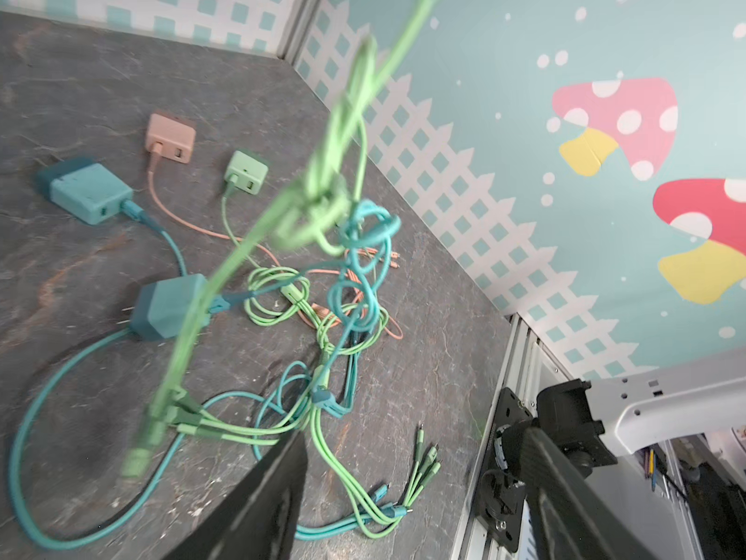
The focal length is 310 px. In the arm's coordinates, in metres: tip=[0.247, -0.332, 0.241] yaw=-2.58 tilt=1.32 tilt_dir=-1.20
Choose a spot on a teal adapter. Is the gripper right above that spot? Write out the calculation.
Teal adapter: at (171, 306)
Spot straight below the gripper: (215, 543)
Gap right in the image: about -0.096 m
Gap up in the image: about 0.131 m
Image right, in the arm's axes = (cos(yaw), sin(yaw)) = (cos(-2.58), sin(-2.58)) = (-0.846, -0.533)
Image up, in the arm's axes = (-sin(yaw), cos(yaw)) = (0.533, -0.846)
Move = gap right * image right + gap up * image up = -0.096 * (-0.846, -0.533) + 0.131 * (0.533, -0.846) = (0.151, -0.060) m
Target = tip + move = (0.247, -0.332) + (0.151, -0.060) = (0.398, -0.392) m
Length of the move = sqrt(0.151^2 + (-0.060)^2) = 0.162 m
Lined up (within 0.02 m)? 0.162 >= 0.02, so no
